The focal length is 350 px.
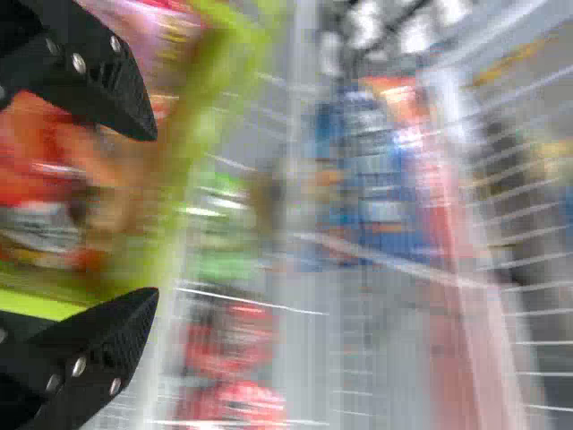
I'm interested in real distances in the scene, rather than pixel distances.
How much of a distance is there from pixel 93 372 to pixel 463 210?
17.46 inches

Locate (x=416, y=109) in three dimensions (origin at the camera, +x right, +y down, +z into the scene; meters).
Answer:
(0.177, -0.145, 0.492)

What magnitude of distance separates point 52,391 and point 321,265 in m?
0.367

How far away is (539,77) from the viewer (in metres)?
1.603

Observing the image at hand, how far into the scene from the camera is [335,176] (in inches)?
18.61

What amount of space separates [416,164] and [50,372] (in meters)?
0.439

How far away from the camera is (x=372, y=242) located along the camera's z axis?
425 millimetres

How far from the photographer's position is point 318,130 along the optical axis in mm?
510

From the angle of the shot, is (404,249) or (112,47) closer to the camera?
(112,47)

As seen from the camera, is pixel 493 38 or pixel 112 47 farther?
pixel 493 38

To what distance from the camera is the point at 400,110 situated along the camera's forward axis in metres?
0.481

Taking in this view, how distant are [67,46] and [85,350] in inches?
3.83

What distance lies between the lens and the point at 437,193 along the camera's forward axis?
1.482 ft

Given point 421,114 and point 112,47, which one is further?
point 421,114

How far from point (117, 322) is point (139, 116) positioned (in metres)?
0.083

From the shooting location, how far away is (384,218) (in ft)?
1.418

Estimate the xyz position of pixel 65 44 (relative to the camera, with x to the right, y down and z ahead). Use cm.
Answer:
(-6.5, -4.9, 10.1)

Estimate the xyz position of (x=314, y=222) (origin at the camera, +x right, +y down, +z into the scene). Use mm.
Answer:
(32, 13, 470)

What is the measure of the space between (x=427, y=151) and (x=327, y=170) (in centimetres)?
13.5

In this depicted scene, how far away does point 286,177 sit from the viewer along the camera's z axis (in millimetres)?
527

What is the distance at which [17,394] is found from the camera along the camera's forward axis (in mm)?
97
